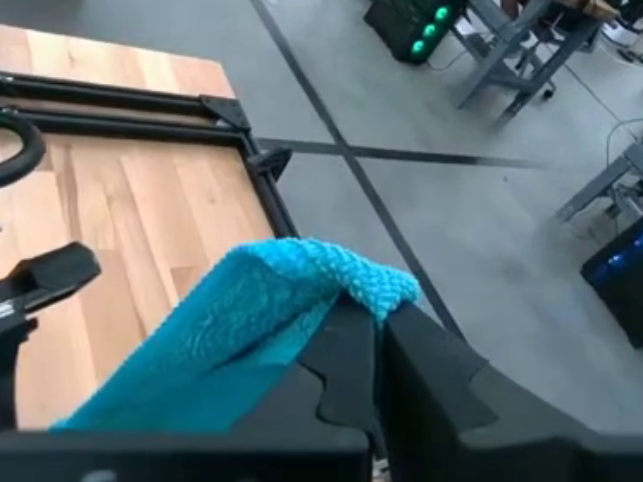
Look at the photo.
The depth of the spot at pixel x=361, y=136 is 2.70 meters.
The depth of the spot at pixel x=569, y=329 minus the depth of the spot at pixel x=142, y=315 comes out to 1.95 meters.
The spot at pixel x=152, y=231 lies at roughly 0.60 meters from the camera.
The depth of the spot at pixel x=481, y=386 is 0.07 meters.
